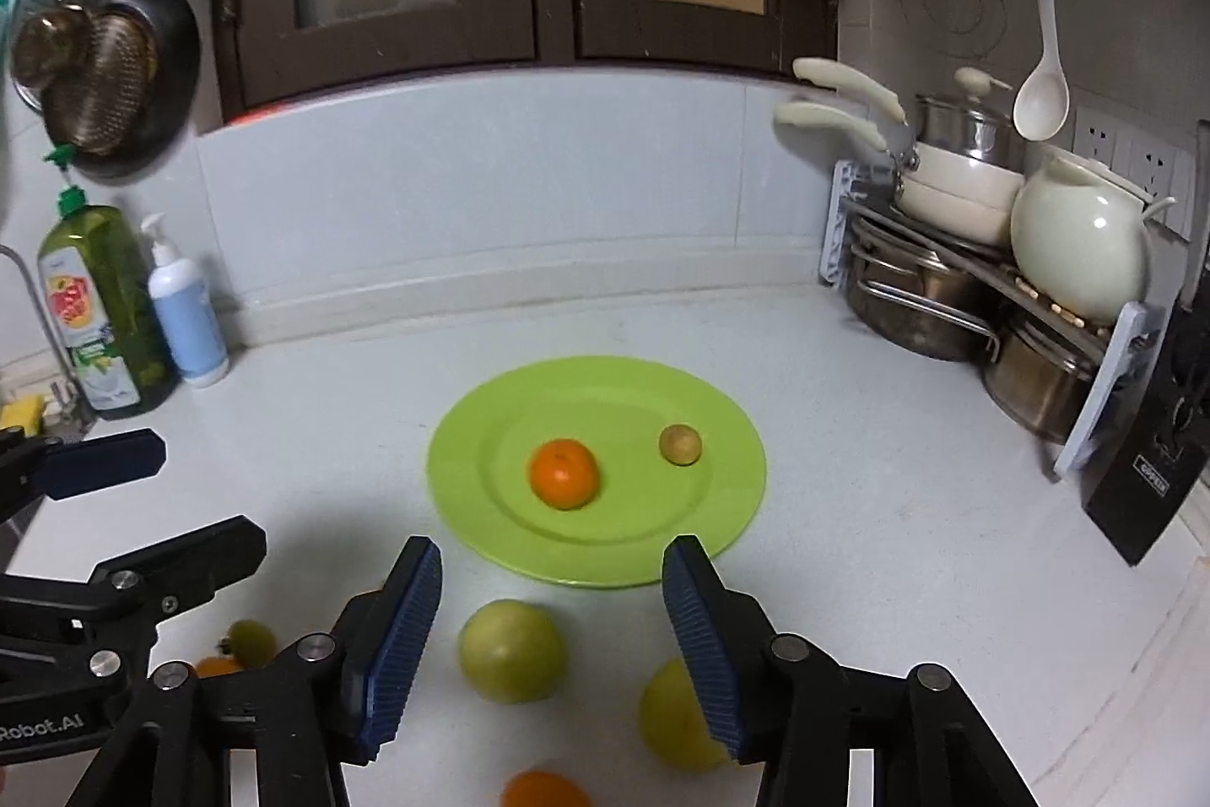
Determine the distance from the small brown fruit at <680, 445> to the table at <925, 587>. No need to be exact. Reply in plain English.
Approximately 19 cm.
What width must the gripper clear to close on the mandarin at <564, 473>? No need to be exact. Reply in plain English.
I'd estimate 4 cm.
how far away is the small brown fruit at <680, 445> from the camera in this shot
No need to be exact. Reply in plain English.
That's 32 cm.
